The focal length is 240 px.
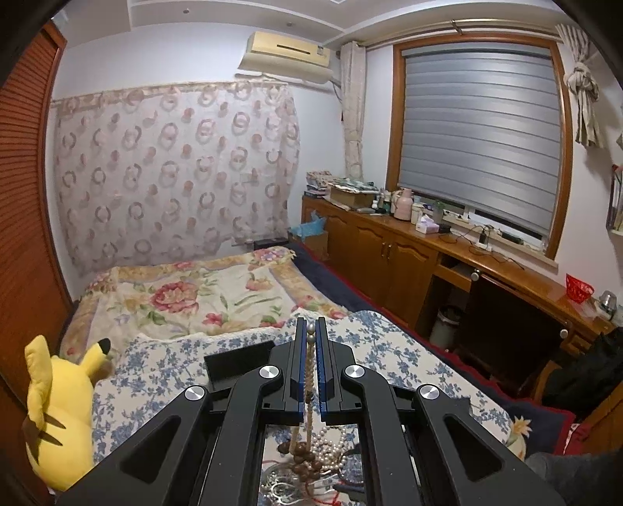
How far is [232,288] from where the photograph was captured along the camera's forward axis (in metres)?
1.166

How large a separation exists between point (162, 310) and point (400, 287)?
1439 millimetres

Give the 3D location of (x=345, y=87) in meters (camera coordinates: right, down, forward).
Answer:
(0.332, -1.726, 1.843)

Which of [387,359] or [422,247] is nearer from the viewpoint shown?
[387,359]

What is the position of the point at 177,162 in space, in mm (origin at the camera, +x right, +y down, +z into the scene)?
(-1098, -843, 1618)

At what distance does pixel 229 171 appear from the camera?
74.77 inches

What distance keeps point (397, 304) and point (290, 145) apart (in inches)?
66.67

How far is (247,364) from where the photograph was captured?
1.279 feet

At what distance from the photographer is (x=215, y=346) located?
0.765 metres

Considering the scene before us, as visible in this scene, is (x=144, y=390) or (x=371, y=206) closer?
(x=144, y=390)

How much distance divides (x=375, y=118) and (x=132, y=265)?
2582mm

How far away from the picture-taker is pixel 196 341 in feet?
2.473

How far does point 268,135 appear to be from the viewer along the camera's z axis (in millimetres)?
1927

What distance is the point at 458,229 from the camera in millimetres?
1492

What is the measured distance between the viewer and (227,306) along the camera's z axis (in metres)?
1.034

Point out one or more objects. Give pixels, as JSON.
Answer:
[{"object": "yellow plush toy", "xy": [58, 409]}, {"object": "cream bead necklace", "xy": [310, 366]}]

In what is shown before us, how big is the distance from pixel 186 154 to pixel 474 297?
2.130 m

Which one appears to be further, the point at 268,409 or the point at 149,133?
the point at 149,133
